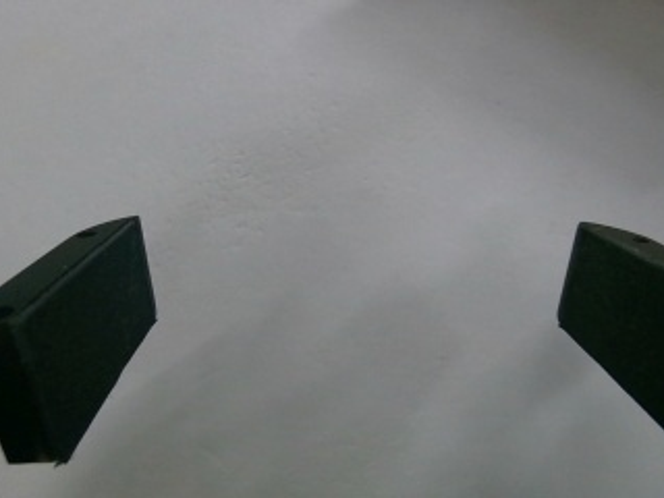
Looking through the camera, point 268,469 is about 4.5 inches away.
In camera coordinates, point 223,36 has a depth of 6.9 inches.
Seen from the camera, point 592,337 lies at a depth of 3.5 inches.
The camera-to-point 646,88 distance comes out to 6.2 inches.
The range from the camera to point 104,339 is 3.1 inches.
